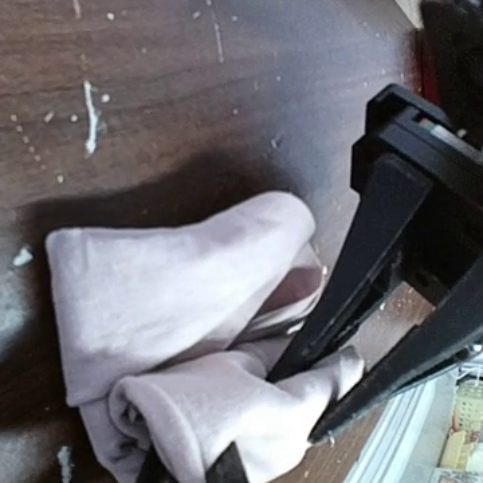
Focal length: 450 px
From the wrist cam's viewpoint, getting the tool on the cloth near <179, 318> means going up.
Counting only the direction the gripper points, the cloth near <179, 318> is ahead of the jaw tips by 2.0 centimetres.
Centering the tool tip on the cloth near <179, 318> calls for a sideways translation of 0.4 centimetres to the left.
